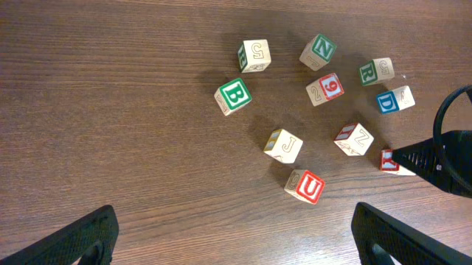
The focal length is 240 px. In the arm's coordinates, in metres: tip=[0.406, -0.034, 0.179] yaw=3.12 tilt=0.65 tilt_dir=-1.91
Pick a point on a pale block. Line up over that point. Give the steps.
Pale block: at (355, 139)
Spot straight below the gripper: (197, 187)
Gap right in the picture ≈ 0.195 m
Gap up in the picture ≈ 0.059 m
Picture right, in the arm's axes = (cos(yaw), sin(yaw)) = (cos(3.12), sin(3.12)) = (-1.000, 0.022)
Picture up, in the arm's axes = (-sin(yaw), cos(yaw)) = (-0.022, -1.000)
Move = gap right × picture right + gap up × picture up = 0.195 × (-1.000, 0.022) + 0.059 × (-0.022, -1.000) = (-0.196, -0.055) m
Target = tip + move = (0.406, -0.034) + (-0.196, -0.055) = (0.210, -0.089) m
Distance to move = √((-0.196)² + (-0.055)²) = 0.204 m
Lined up before the move (within 0.02 m)? 0.204 ≥ 0.02, so no
